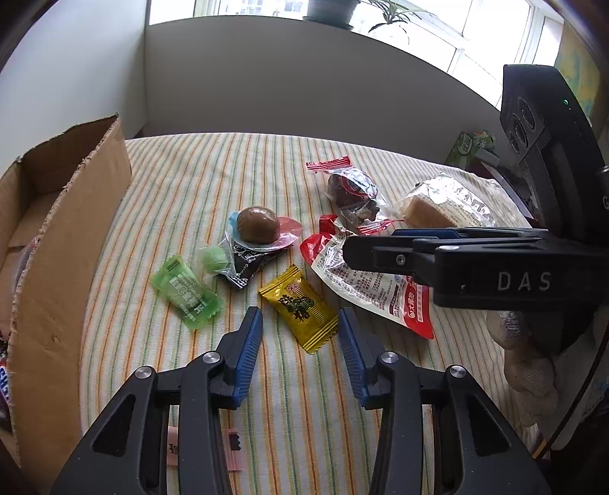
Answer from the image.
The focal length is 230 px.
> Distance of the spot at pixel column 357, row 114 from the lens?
0.617 m
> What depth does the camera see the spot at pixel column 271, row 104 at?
0.562 m
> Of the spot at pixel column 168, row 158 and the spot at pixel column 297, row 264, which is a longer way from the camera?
the spot at pixel column 168, row 158
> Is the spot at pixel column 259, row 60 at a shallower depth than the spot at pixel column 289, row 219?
no
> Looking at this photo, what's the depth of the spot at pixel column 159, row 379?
0.065 m
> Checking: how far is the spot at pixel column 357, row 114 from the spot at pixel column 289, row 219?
0.636 m
